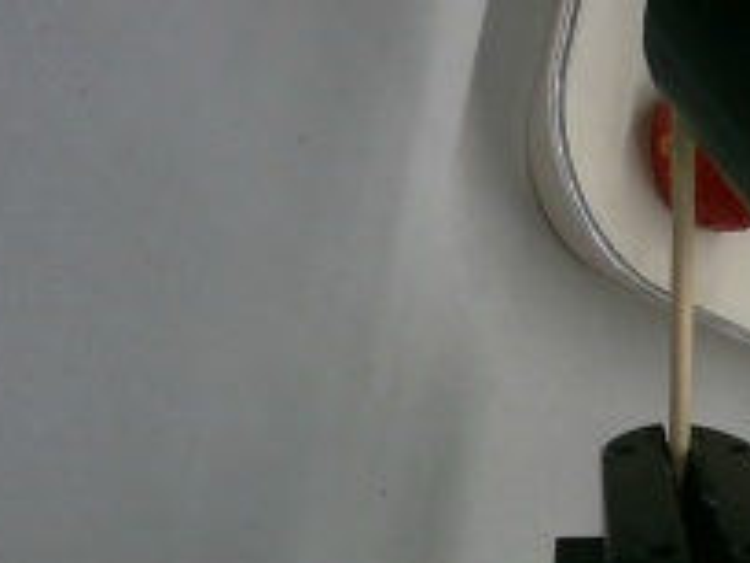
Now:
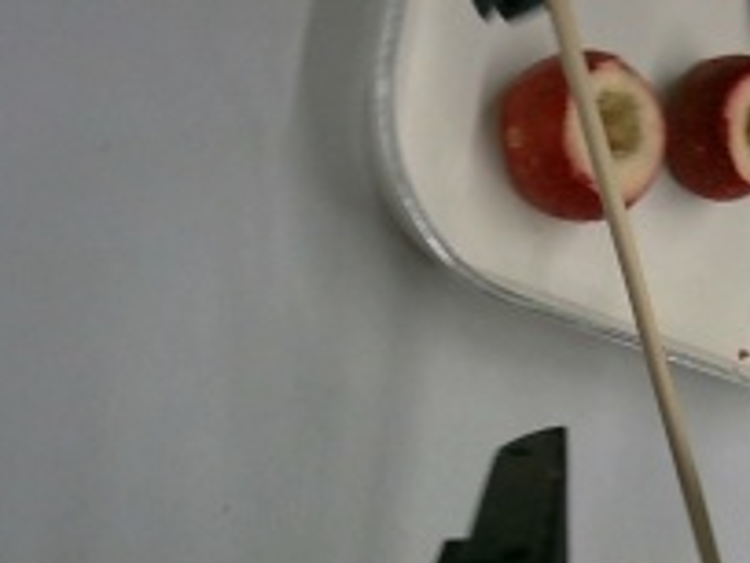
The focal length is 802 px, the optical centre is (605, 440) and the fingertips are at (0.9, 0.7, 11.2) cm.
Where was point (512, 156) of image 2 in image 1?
[661, 165]
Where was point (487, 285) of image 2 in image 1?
[640, 280]
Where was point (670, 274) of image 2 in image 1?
out of view
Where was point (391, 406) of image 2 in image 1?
[540, 405]
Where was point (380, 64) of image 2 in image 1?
[556, 62]
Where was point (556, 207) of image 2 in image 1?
[704, 215]
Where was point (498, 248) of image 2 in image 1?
[647, 252]
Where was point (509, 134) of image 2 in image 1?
[660, 143]
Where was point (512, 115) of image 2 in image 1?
[663, 127]
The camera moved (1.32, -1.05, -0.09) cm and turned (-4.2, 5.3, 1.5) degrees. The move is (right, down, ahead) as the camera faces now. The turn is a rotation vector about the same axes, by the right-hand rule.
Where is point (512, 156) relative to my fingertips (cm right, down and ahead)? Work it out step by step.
In image 1: (661, 165)
Lens distortion: small
Corrected for the turn = (661, 165) rotated by (4.2, -5.3, -1.5) degrees = (579, 98)
Parallax in x = 579 - 512 = 67 px
Pixels from centre = 579 - 605 = -26 px
Depth = (focal length * move right - pixels from centre * move ahead) / parallax = (802 * 1.32 - (-26) * (-0.09)) / 67 = (1058.64 - 2.34) / 67 = 1056.3 / 67 = 15.8 cm
Right of the camera = (x - centre x) * depth / focal length = (512 - 605) * 15.8 / 802 = -1.8 cm
Down from the camera = (y - centre y) * depth / focal length = (156 - 440) * 15.8 / 802 = -5.6 cm
Offset = (right, down, depth) - fingertips = (-1.8, -5.6, 15.8) - (0.9, 0.7, 11.2) = (-2.7, -6.3, 4.6) cm
Would the fingertips close on that exact spot? no
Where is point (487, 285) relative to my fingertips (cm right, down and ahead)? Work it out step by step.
In image 1: (640, 280)
Lens distortion: small
Corrected for the turn = (640, 280) rotated by (4.2, -5.3, -1.5) degrees = (561, 218)
Parallax in x = 561 - 487 = 74 px
Pixels from centre = 561 - 605 = -44 px
Depth = (focal length * move right - pixels from centre * move ahead) / parallax = (802 * 1.32 - (-44) * (-0.09)) / 74 = (1058.64 - 3.96) / 74 = 1054.68 / 74 = 14.3 cm
Right of the camera = (x - centre x) * depth / focal length = (487 - 605) * 14.3 / 802 = -2.1 cm
Down from the camera = (y - centre y) * depth / focal length = (285 - 440) * 14.3 / 802 = -2.8 cm
Offset = (right, down, depth) - fingertips = (-2.1, -2.8, 14.3) - (0.9, 0.7, 11.2) = (-3.0, -3.5, 3.1) cm
Would the fingertips close on that exact spot? no
